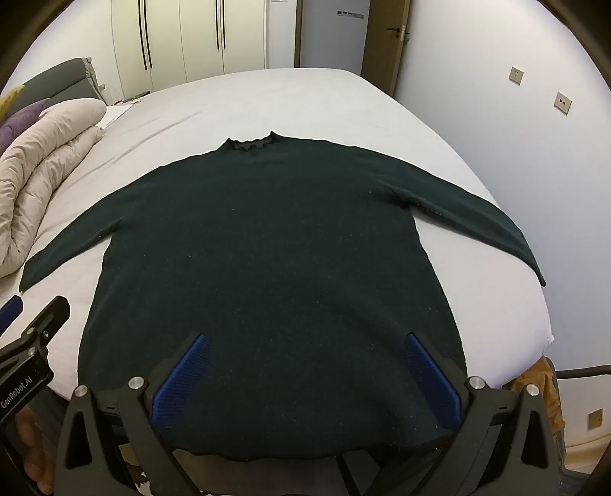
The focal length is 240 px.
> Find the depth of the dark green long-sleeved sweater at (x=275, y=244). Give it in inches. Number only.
11.0
